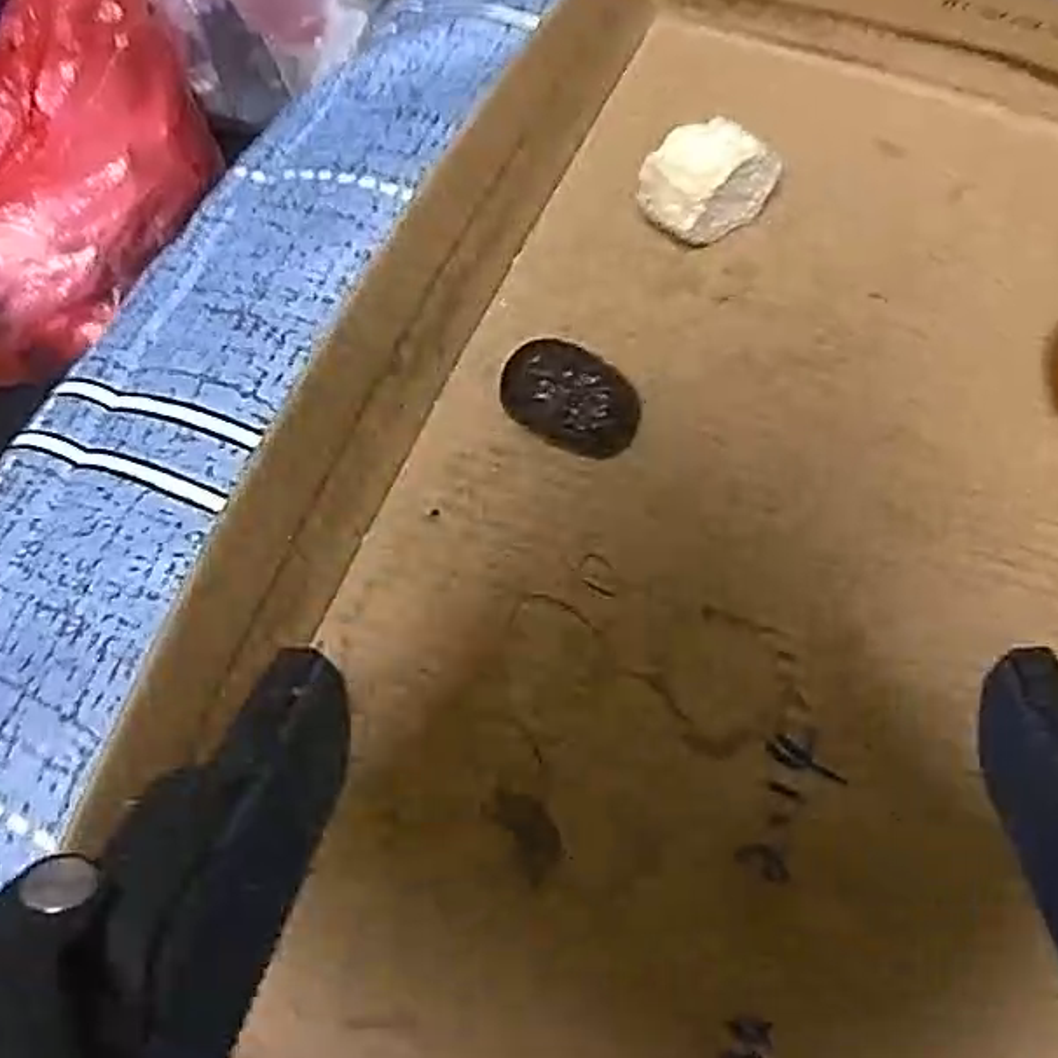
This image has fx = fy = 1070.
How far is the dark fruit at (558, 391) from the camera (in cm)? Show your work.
Physical size ≈ 2.8 cm
Edges: (505, 364), (636, 430)
Size in the image = √((636 − 505)² + (430 − 364)²) = 147 px
Distance from the camera = focal length × physical size ÷ size in the image = 1070 × 2.8 ÷ 147 = 20.4 cm
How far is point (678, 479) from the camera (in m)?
0.206
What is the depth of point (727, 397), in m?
0.218
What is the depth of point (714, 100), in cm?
27.3
